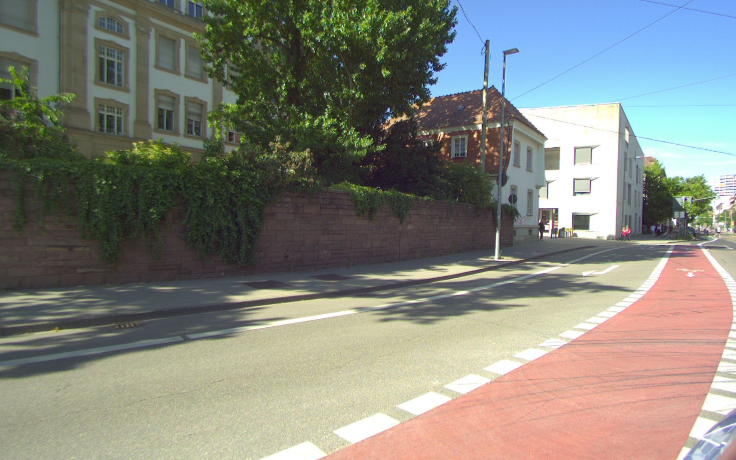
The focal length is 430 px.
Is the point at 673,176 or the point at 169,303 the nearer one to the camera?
the point at 169,303

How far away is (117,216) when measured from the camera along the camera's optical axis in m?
9.17

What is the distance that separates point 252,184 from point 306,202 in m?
1.89

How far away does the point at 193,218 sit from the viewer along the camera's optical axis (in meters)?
10.0

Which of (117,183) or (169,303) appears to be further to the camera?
(117,183)

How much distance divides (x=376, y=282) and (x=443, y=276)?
269 cm

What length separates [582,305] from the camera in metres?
8.30

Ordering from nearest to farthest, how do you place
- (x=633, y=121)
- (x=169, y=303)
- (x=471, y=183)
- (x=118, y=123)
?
(x=169, y=303) < (x=471, y=183) < (x=118, y=123) < (x=633, y=121)

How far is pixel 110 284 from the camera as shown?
359 inches

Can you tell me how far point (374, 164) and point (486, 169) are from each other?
34.1 ft

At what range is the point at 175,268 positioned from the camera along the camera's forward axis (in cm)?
1013

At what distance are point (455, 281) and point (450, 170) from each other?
1090 centimetres

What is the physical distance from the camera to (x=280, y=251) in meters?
11.9

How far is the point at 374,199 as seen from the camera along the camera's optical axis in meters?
14.5

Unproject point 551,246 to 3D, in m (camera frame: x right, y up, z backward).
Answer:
(11.23, -0.99, -26.00)

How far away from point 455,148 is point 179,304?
24778 millimetres

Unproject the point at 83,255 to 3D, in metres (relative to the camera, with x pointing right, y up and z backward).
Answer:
(-5.98, -0.52, -9.03)

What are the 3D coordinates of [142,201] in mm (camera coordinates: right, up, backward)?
(-4984, 603, -9461)

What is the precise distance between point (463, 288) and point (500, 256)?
26.9 ft

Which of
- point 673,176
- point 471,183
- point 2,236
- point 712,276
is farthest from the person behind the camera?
point 673,176

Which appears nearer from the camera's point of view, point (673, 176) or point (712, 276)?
point (712, 276)

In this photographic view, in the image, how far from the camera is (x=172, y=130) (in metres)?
31.5

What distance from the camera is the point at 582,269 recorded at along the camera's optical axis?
1507cm
